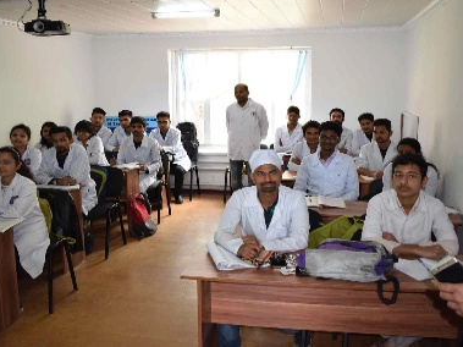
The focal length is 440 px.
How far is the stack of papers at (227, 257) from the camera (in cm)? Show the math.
Endpoints: (207, 242), (253, 267)
True size ~ 27.6 cm
Size in pixels = sqrt((253 - 207)**2 + (267 - 242)**2) = 52 px
Depth = focal length * true size / size in pixels = 440 * 27.6 / 52 = 233.5 cm
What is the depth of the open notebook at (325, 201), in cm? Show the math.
Endpoints: (305, 201), (345, 202)
True size ~ 33.3 cm
Size in pixels = sqrt((345 - 305)**2 + (202 - 201)**2) = 40 px
Depth = focal length * true size / size in pixels = 440 * 33.3 / 40 = 366.3 cm
